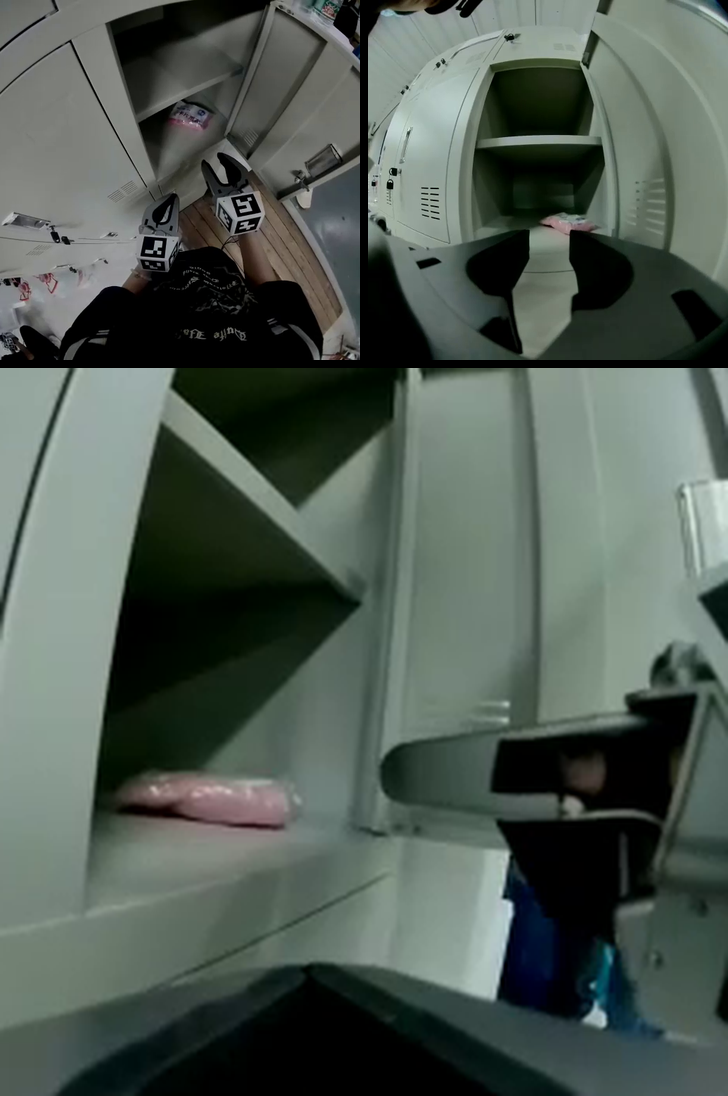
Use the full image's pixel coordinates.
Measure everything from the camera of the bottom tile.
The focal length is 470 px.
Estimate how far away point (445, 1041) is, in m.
0.07
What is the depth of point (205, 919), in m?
0.15
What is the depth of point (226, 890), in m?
0.16
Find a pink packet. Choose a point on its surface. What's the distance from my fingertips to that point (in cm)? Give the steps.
Where the fingertips would meet: pixel (333, 957), depth ~ 11.0 cm
Pink packet: pixel (205, 794), depth ~ 30.1 cm
Forward = object depth - fingertip depth = 30.1 - 11.0 = 19.1 cm
Right of the fingertips ~ -7.0 cm
Down from the fingertips ~ -1.9 cm
Straight-line distance = sqrt(forward**2 + right**2 + down**2) = sqrt(19.1**2 + (-7.0)**2 + (-1.9)**2) = 20.4 cm
